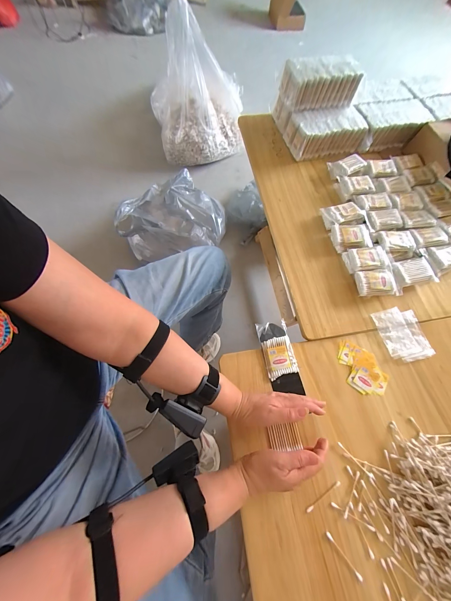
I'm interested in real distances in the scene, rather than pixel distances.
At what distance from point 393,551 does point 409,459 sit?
0.438ft

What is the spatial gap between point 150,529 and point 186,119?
154.8 centimetres

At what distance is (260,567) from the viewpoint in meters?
0.37

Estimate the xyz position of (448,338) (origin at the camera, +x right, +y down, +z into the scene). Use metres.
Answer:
(0.486, 0.080, 0.500)

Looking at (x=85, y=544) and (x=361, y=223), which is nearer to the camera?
(x=85, y=544)

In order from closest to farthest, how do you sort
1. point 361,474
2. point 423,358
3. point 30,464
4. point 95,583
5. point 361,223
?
point 95,583, point 30,464, point 361,474, point 423,358, point 361,223

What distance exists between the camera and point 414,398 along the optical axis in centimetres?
45.6

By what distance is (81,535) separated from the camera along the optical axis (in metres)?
0.27

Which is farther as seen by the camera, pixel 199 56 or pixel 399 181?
pixel 199 56

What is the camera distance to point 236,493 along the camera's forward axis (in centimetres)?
32.8

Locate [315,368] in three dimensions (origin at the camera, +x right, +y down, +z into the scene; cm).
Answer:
(18.4, 13.8, 47.5)

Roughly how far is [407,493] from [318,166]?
2.570 feet

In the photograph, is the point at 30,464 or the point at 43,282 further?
the point at 30,464

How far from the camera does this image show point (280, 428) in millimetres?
436

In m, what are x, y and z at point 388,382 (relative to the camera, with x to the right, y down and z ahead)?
(0.324, 0.163, 0.462)

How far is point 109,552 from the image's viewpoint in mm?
265

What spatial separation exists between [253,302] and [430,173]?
0.71 m

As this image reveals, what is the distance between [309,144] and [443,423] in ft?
2.43

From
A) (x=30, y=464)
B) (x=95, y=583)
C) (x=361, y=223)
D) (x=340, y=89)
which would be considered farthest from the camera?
(x=340, y=89)

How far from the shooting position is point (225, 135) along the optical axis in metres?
1.30

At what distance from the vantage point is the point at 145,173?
4.785ft

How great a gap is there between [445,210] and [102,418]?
940mm

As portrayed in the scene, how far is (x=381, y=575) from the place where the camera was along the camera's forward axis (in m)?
0.36
